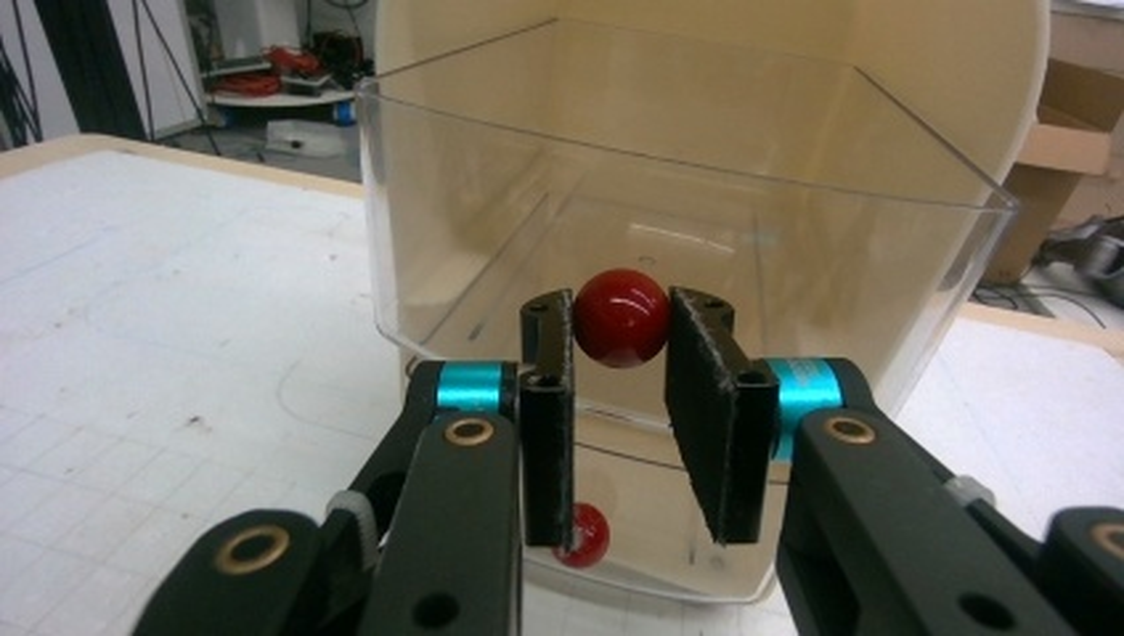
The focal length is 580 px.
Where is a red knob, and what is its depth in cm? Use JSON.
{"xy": [618, 316], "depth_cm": 11.4}
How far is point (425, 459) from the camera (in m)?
0.064
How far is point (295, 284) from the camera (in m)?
0.346
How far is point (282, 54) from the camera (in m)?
2.622
